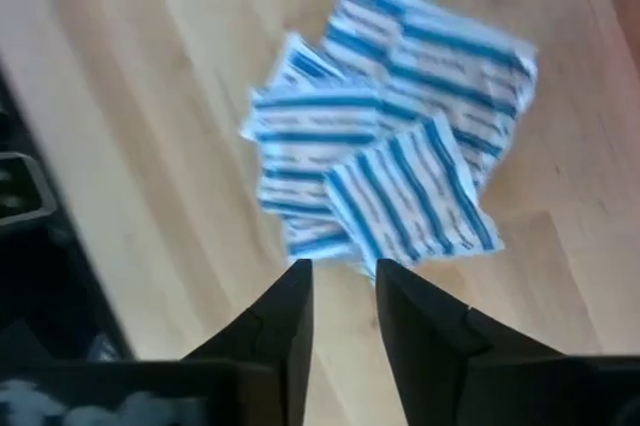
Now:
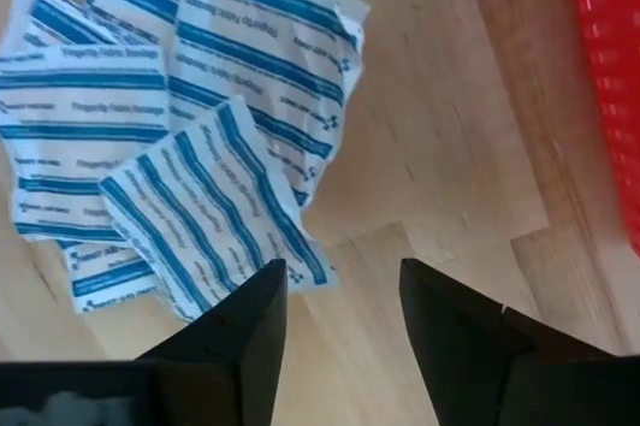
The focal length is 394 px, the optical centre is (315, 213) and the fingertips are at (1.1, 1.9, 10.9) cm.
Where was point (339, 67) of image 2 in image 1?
[515, 92]
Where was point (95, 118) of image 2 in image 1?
[325, 129]
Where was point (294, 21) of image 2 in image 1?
[480, 59]
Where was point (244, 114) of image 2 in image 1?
[445, 125]
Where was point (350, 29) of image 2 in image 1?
[526, 64]
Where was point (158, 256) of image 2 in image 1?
[356, 228]
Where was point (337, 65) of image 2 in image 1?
[513, 90]
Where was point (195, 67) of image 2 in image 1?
[399, 94]
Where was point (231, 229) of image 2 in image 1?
[419, 207]
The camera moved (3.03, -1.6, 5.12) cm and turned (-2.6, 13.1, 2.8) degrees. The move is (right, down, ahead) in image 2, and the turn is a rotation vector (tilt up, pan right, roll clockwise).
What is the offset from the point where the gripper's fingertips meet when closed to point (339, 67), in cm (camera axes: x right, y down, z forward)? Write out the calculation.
Match in image 1: (515, 92)
Lens distortion: small
Without the rotation = (515, 92) rotated by (2.6, -13.1, -2.8) degrees = (408, 76)
Disparity in x = 408 − 339 = 69 px
Pixels from centre = 408 − 315 = 93 px
Depth = (focal length × move right − pixels from centre × move ahead) ÷ disparity = (394 × 3.03 − 93 × 5.12) ÷ 69 = (1193.82 − 476.16) ÷ 69 = 717.66 ÷ 69 = 10.4 cm
Right of the camera = (x − centre x) × depth ÷ focal length = (339 − 315) × 10.4 ÷ 394 = 0.6 cm
Down from the camera = (y − centre y) × depth ÷ focal length = (67 − 213) × 10.4 ÷ 394 = -3.9 cm
From the fingertips = (right, down, depth) − fingertips = (0.6, -3.9, 10.4) − (1.1, 1.9, 10.9) = (-0.5, -5.8, -0.5) cm
Would the fingertips close on that exact spot? no
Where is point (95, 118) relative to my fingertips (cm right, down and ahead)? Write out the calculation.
Match in image 1: (325, 129)
Lens distortion: small
Without the rotation = (325, 129) rotated by (2.6, -13.1, -2.8) degrees = (229, 110)
Disparity in x = 229 − 95 = 134 px
Pixels from centre = 229 − 315 = -86 px
Depth = (focal length × move right − pixels from centre × move ahead) ÷ disparity = (394 × 3.03 − (-86) × 5.12) ÷ 134 = (1193.82 − (-440.32)) ÷ 134 = 1634.14 ÷ 134 = 12.2 cm
Right of the camera = (x − centre x) × depth ÷ focal length = (95 − 315) × 12.2 ÷ 394 = -6.8 cm
Down from the camera = (y − centre y) × depth ÷ focal length = (118 − 213) × 12.2 ÷ 394 = -2.9 cm
From the fingertips = (right, down, depth) − fingertips = (-6.8, -2.9, 12.2) − (1.1, 1.9, 10.9) = (-7.9, -4.8, 1.3) cm
Would the fingertips close on that exact spot? no
